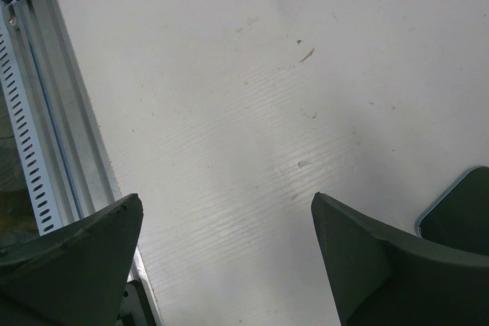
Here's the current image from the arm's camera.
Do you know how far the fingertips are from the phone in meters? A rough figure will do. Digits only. 0.19
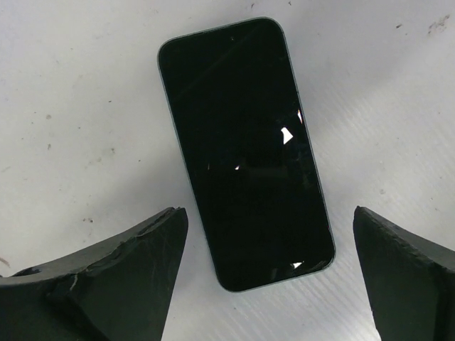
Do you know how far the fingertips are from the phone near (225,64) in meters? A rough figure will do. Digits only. 0.08
